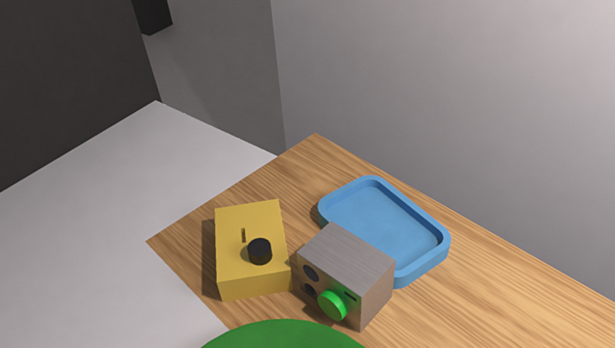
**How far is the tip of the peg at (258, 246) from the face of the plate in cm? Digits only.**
1.6

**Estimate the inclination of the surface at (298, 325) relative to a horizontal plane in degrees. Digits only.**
25

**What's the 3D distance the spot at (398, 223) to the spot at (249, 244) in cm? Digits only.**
19.5

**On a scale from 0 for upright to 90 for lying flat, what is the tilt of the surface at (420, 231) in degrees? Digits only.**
90

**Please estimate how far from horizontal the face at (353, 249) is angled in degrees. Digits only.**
0

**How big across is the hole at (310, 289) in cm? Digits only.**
1.8

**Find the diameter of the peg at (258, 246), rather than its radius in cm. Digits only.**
2.7

